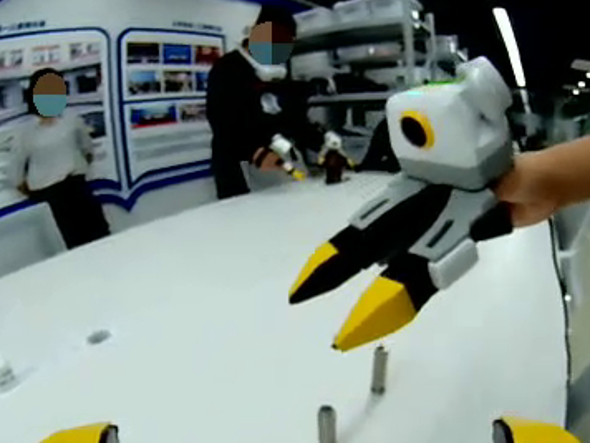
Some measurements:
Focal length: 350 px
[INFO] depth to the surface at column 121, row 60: 199.6 cm
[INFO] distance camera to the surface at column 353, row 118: 359.3 cm
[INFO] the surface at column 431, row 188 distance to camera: 23.5 cm
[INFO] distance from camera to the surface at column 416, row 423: 28.5 cm
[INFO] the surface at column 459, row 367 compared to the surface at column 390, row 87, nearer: the surface at column 459, row 367
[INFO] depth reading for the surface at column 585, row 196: 20.5 cm
